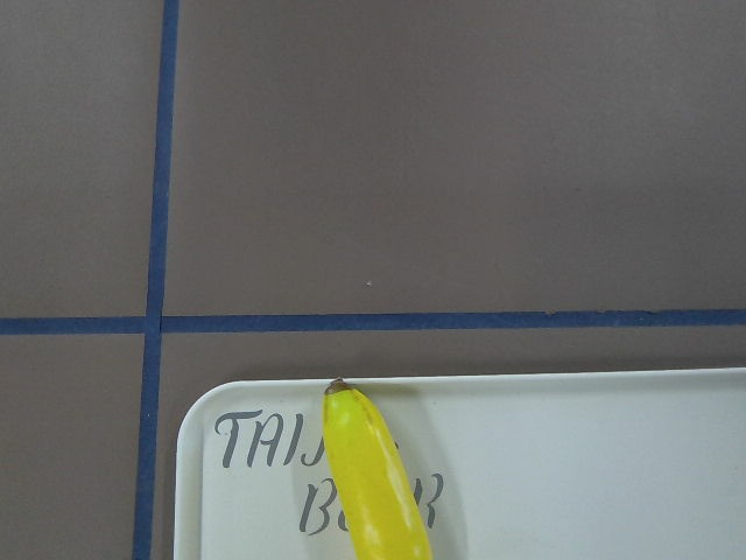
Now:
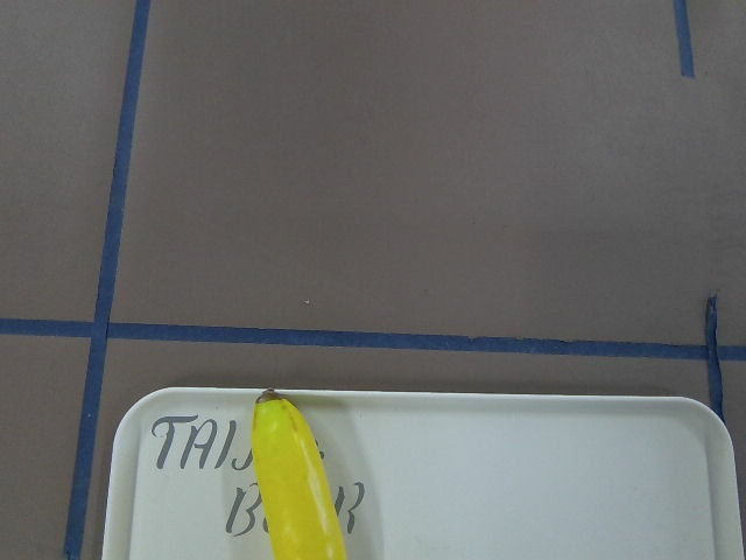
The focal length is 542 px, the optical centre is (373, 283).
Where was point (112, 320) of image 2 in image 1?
[165, 313]
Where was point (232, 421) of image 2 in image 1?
[298, 414]
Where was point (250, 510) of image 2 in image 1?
[323, 507]
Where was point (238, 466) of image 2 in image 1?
[308, 461]
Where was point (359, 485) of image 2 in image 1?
[437, 477]
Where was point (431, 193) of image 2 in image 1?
[495, 158]
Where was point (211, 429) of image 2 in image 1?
[277, 424]
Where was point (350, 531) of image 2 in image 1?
[431, 526]
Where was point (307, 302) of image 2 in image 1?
[368, 284]
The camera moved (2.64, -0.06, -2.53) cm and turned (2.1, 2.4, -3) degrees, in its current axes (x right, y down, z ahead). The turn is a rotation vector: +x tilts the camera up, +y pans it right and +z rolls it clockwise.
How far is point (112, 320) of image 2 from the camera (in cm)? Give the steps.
In image 1: (165, 313)
Lens distortion: small
Corrected for the turn = (165, 313) rotated by (-2.1, -2.4, 3) degrees = (136, 322)
Parallax in x = 136 - 112 = 24 px
Pixels from centre = 136 - 373 = -237 px
Depth = (focal length * move right - pixels from centre * move ahead) / parallax = (542 * 2.64 - (-237) * (-2.53)) / 24 = (1430.88 - 599.61) / 24 = 831.27 / 24 = 34.6 cm
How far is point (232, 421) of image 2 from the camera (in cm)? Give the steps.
In image 1: (298, 414)
Lens distortion: small
Corrected for the turn = (298, 414) rotated by (-2.1, -2.4, 3) degrees = (266, 431)
Parallax in x = 266 - 232 = 34 px
Pixels from centre = 266 - 373 = -107 px
Depth = (focal length * move right - pixels from centre * move ahead) / parallax = (542 * 2.64 - (-107) * (-2.53)) / 34 = (1430.88 - 270.71) / 34 = 1160.17 / 34 = 34.1 cm
